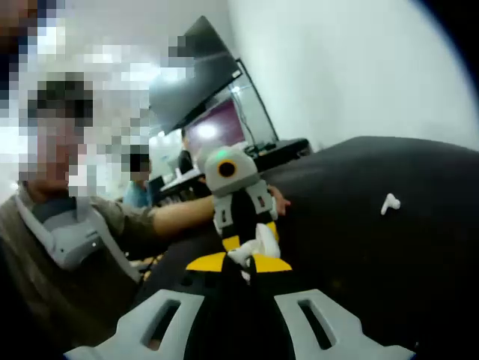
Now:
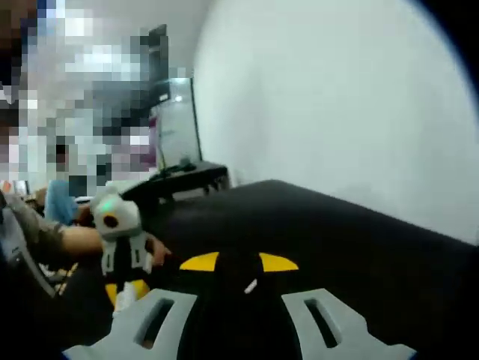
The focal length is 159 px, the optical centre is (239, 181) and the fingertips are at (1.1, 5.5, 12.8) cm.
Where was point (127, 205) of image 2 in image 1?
[242, 152]
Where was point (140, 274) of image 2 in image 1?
[268, 218]
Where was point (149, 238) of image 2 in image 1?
[268, 187]
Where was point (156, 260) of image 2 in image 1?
[279, 207]
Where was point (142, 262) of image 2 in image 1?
[268, 205]
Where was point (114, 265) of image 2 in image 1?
[232, 217]
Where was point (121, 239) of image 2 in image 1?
[236, 192]
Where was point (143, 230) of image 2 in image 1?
[261, 178]
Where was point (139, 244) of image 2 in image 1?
[261, 190]
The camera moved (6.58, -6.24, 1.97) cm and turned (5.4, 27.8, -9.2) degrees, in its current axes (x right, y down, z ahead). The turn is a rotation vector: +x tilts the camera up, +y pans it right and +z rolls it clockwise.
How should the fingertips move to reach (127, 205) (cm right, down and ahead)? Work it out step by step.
Match in image 1: (242, 152)
Lens distortion: too large to triangulate
Depth by eye ~ 19.5 cm
Right of the camera ~ -17.0 cm
Down from the camera ~ 3.7 cm
Offset = (right, down, depth) - fingertips = (-17.0, 3.7, 19.5) - (1.1, 5.5, 12.8) = (-18.1, -1.8, 6.7) cm
Would closing now pinch that exact spot? no
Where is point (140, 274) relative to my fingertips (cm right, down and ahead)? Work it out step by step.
Match in image 1: (268, 218)
Lens distortion: too large to triangulate
Depth by eye ~ 15.5 cm
Right of the camera ~ -13.3 cm
Down from the camera ~ 12.4 cm
Offset = (right, down, depth) - fingertips = (-13.3, 12.4, 15.5) - (1.1, 5.5, 12.8) = (-14.4, 6.9, 2.7) cm
Would closing now pinch that exact spot? no
